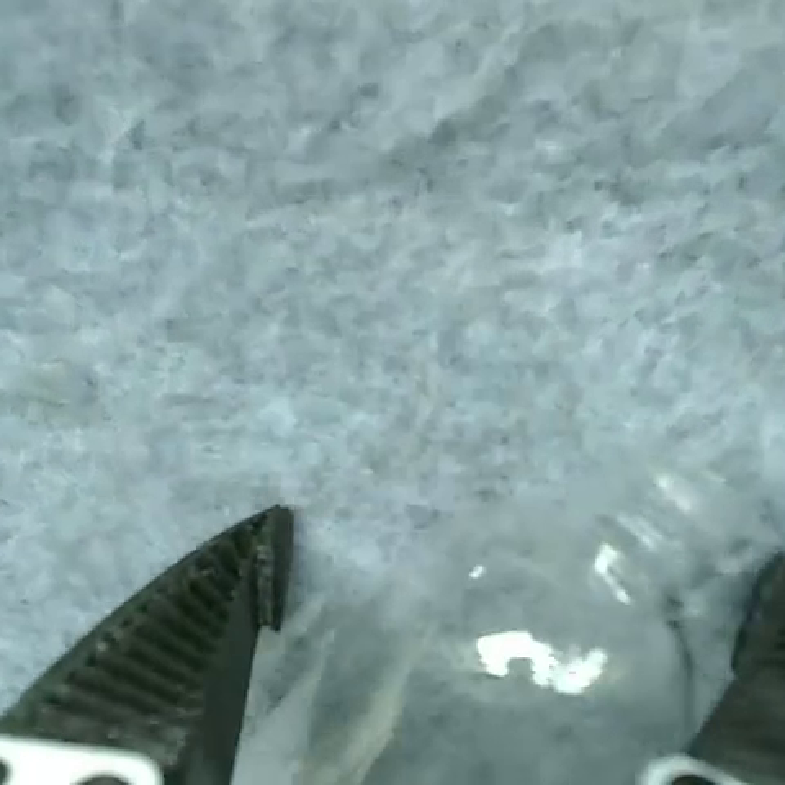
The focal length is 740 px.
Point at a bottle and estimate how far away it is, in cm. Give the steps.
Location: (530, 671)
Opposite edges: (336, 627), (733, 627)
Apparent span = 733 - 336 = 397 px
Actual span: about 5.8 cm
Distance from the camera = focal length * actual span / apparent span = 740 * 5.8 / 397 = 10.8 cm
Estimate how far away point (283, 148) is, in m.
0.098
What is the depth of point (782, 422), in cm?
9.7
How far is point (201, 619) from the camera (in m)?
0.096
